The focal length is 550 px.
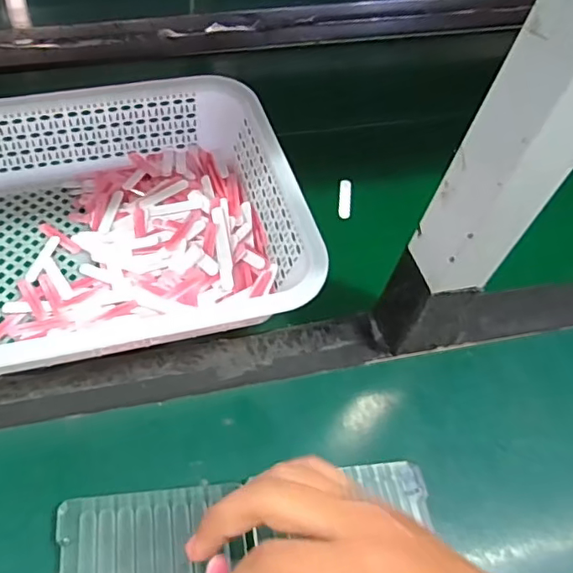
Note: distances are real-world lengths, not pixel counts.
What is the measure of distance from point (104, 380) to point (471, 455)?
0.278 meters

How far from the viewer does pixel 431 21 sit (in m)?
0.771

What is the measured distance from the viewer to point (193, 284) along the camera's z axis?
463 mm

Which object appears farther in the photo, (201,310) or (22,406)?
(201,310)

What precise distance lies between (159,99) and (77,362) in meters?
0.263

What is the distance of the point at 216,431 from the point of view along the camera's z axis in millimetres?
408

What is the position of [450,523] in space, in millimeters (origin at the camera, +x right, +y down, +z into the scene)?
(108, 159, 412)

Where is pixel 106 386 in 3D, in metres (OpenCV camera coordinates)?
(-0.139, 0.076, 0.415)

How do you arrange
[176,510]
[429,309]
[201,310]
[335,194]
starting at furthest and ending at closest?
1. [335,194]
2. [201,310]
3. [429,309]
4. [176,510]

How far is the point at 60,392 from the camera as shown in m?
0.407

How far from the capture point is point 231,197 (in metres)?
0.506

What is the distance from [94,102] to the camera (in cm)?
49.1

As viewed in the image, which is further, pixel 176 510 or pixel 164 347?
pixel 164 347

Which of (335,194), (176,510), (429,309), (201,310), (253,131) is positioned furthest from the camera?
(335,194)

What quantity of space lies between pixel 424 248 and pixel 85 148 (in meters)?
0.339

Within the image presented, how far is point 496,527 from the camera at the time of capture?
0.414 meters

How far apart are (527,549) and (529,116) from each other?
0.948 feet

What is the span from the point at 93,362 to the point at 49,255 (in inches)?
4.67

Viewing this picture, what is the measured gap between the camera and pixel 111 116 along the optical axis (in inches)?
19.77

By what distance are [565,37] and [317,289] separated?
217 millimetres

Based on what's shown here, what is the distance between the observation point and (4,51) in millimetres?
622

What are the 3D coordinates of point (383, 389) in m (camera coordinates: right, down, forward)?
(0.073, 0.079, 0.457)

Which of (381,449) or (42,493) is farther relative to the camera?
(381,449)
